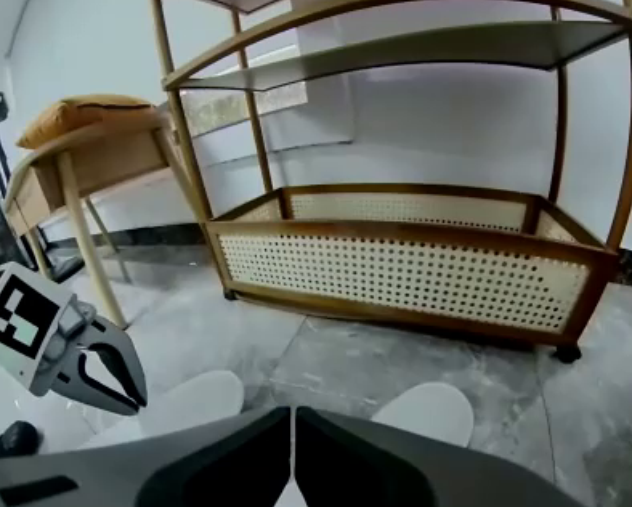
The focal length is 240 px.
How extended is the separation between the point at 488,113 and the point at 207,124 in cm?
73.0

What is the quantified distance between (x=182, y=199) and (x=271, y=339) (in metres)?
0.722

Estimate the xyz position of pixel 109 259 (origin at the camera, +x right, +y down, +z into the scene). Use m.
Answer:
(-1.059, -0.007, 1.021)

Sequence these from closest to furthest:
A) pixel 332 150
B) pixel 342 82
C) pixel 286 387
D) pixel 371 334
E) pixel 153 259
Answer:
pixel 286 387 < pixel 371 334 < pixel 342 82 < pixel 332 150 < pixel 153 259

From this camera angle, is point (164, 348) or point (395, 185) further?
point (395, 185)

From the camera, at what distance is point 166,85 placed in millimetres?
332

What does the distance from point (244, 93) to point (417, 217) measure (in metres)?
0.518

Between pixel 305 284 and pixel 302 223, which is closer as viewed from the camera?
pixel 302 223

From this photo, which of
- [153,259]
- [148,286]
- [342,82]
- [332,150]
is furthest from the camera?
[153,259]

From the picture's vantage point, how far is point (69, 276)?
91.6 cm

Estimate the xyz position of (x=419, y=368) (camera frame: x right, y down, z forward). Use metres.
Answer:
(0.158, 0.166, 0.325)

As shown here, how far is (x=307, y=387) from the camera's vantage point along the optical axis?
0.316 metres

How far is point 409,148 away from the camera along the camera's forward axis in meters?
0.543

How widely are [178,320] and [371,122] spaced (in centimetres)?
64.0

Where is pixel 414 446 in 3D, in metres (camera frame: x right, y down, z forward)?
(0.034, 0.061, 0.062)

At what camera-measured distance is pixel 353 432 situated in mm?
73

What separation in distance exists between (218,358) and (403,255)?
1.127 feet

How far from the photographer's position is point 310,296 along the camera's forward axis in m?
0.419

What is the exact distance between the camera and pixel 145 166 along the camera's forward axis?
1.917 feet

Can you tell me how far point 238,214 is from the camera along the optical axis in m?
0.535

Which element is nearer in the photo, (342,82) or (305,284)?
(305,284)

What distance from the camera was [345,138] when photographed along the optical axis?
57.9cm

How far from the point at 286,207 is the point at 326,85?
0.331 metres
